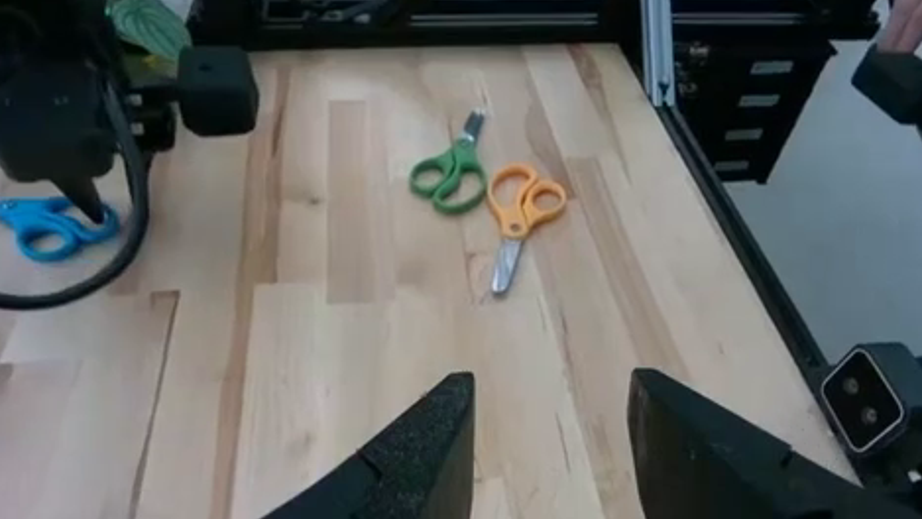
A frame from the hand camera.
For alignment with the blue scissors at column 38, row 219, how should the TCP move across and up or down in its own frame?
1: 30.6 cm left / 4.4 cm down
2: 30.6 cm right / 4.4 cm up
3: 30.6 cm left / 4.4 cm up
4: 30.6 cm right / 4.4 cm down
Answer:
1: 30.6 cm left / 4.4 cm down
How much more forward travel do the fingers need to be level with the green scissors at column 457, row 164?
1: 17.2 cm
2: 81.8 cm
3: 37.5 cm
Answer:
3: 37.5 cm
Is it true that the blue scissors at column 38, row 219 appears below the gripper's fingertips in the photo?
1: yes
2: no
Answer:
2: no
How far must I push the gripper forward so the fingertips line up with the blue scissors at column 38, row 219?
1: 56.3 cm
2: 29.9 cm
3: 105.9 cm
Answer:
2: 29.9 cm
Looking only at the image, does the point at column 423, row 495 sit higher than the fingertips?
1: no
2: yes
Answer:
1: no
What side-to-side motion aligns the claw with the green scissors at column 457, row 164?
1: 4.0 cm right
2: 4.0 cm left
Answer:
2: 4.0 cm left
